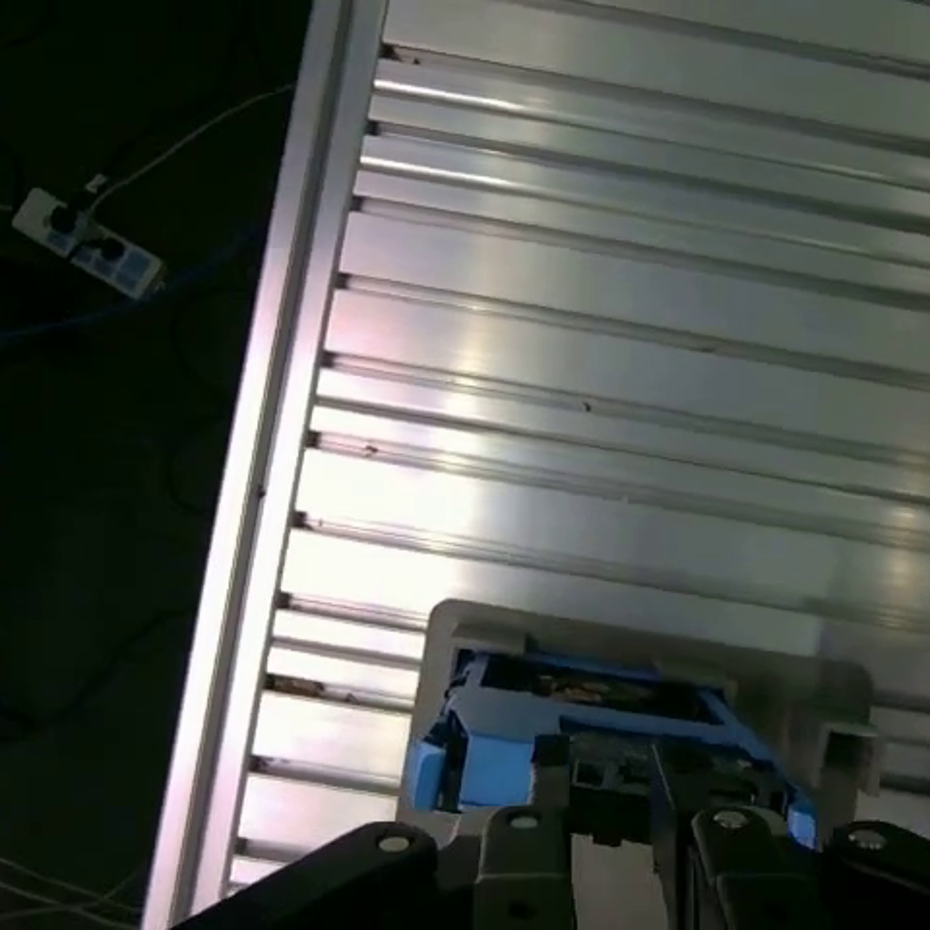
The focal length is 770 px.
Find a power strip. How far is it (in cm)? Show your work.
Location: (47, 221)
Opposite edges: (22, 205), (157, 285)
Size in the image = sqrt((157 - 22)^2 + (285 - 205)^2) = 157 px
Physical size ≈ 24.3 cm
Distance from the camera = focal length * physical size / size in the image = 770 * 24.3 / 157 = 119.2 cm
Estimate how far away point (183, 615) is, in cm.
118.3
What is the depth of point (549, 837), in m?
0.108
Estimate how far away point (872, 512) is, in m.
0.381
